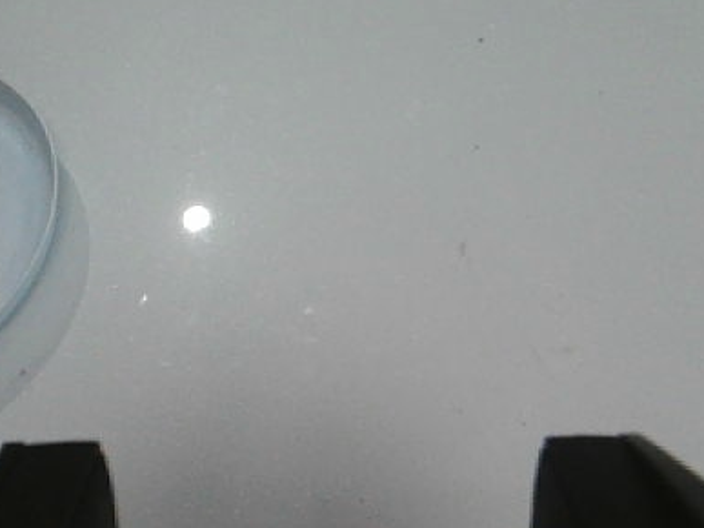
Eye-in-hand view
Operator: Can you tell how far the surface at (321, 70) is from the camera? In cm, please. Leave out the unit.
Robot: 44.8
Operator: Can you tell how far the surface at (670, 252) is from the camera? In cm, please. Leave out the unit.
Robot: 39.1
Operator: Can you tell how far the surface at (415, 521) is from the camera? In cm, please. Leave out the unit.
Robot: 34.5
Operator: Can you tell how far the surface at (655, 388) is from the camera? In cm, please. Leave out the unit.
Robot: 36.3
Operator: Can you tell how far the surface at (111, 241) is from the camera? In cm, please. Leave out the unit.
Robot: 41.0
Operator: Can you tell how far the surface at (31, 490) is from the camera? In cm, please. Leave out the unit.
Robot: 9.8
